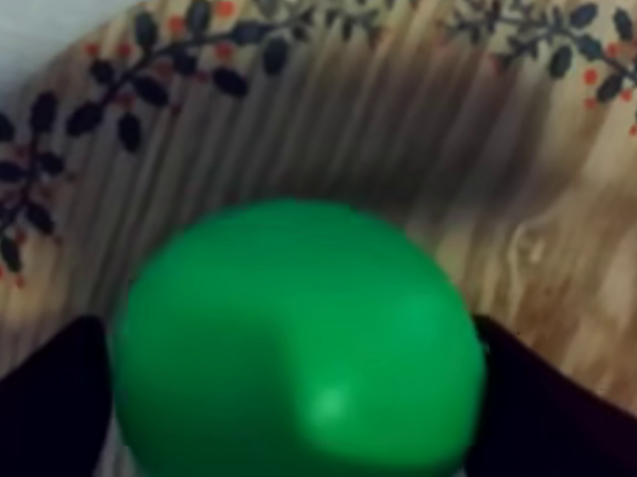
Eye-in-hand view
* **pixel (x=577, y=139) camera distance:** 0.154 m
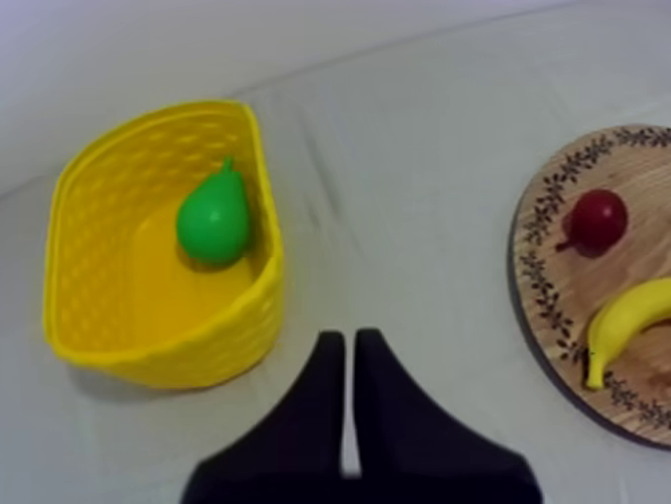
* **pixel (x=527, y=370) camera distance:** 0.374 m
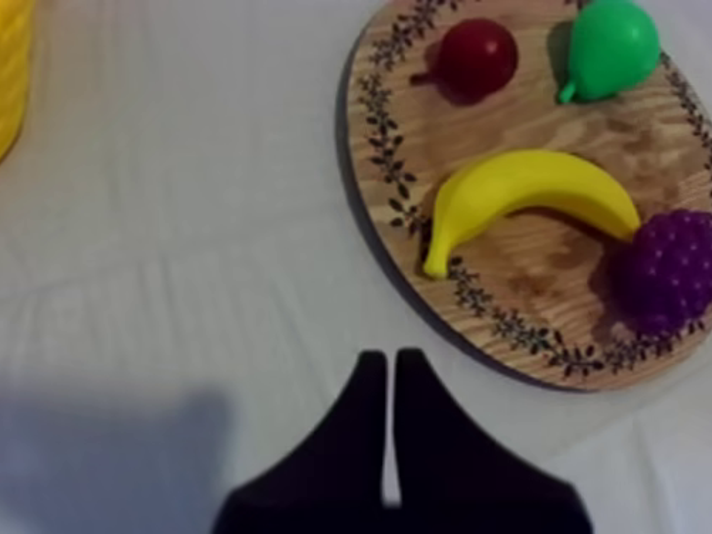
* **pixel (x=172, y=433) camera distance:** 0.257 m
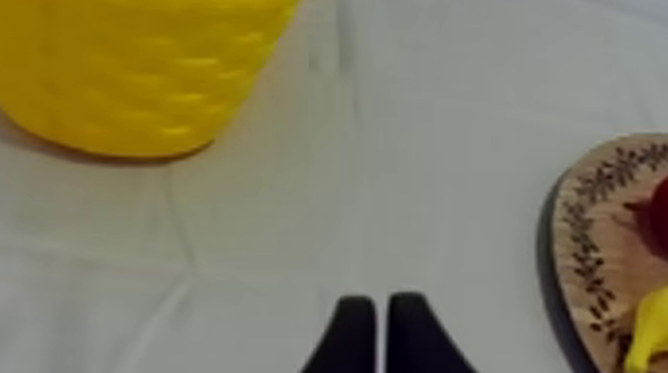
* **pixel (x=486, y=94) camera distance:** 0.530 m
